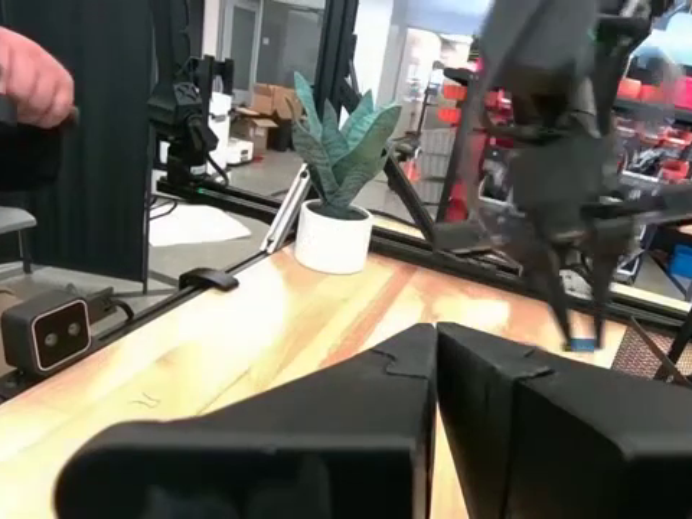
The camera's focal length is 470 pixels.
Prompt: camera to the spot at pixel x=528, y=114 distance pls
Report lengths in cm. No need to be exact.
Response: It's 29 centimetres away.

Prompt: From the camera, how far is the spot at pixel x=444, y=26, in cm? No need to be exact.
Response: It's about 382 centimetres away.

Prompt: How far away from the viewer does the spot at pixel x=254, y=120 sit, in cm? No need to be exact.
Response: Maybe 401 centimetres.

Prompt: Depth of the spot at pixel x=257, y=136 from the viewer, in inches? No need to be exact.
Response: It's about 161 inches away.

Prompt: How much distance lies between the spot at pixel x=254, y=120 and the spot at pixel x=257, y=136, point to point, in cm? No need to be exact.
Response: approx 14 centimetres

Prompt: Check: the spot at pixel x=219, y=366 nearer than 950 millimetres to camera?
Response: Yes

